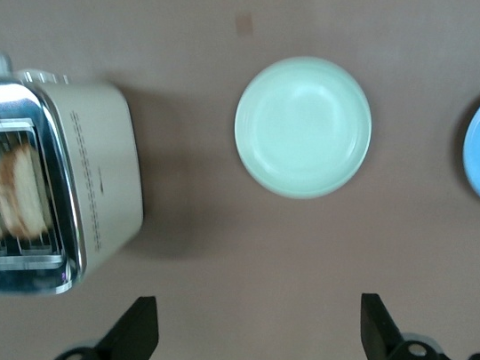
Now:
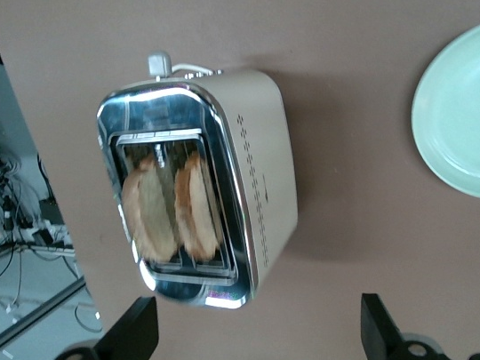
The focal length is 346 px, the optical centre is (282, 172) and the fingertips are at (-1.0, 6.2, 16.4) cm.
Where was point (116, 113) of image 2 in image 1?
out of view
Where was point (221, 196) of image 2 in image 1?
[51, 183]
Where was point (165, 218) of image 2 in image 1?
out of view
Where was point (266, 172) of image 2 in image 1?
[103, 167]
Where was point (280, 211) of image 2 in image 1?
[119, 205]
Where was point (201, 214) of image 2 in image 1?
[27, 196]
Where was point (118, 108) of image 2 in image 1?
out of view
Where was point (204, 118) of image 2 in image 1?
[36, 112]
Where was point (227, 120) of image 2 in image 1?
[58, 114]
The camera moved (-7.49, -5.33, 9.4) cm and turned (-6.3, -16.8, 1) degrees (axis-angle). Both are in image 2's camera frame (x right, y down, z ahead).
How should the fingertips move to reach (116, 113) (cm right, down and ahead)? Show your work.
Match in image 1: out of view, so can't triangulate
Estimated depth ≈ 33.3 cm
Right of the camera ≈ -16.1 cm
Down from the camera ≈ -5.8 cm
Offset = (right, down, depth) − fingertips = (-16.1, -5.8, 33.3) − (-1.0, 6.2, 16.4) = (-15.1, -12.0, 16.9) cm
Would the fingertips close on that exact spot? no
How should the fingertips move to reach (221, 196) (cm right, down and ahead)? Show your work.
Match in image 1: (51, 183)
Lens distortion: small
Without the rotation = (51, 183) rotated by (6.3, 16.8, -1) degrees = (176, 148)
Parallax in y = 148 − 196 = -48 px
Pixels from centre = 148 − 172 = -24 px
Depth = (focal length × move down − pixels from centre × move ahead) ÷ parallax = (346 × (-5.33) − (-24) × 9.4) ÷ (-48) = (-1844.18 − (-225.6)) ÷ (-48) = -1618.58 ÷ (-48) = 33.7 cm
Right of the camera = (x − centre x) × depth ÷ focal length = (221 − 282) × 33.7 ÷ 346 = -5.9 cm
Down from the camera = (y − centre y) × depth ÷ focal length = (196 − 172) × 33.7 ÷ 346 = 2.3 cm
Offset = (right, down, depth) − fingertips = (-5.9, 2.3, 33.7) − (-1.0, 6.2, 16.4) = (-4.9, -3.9, 17.3) cm
Would the fingertips close on that exact spot? no
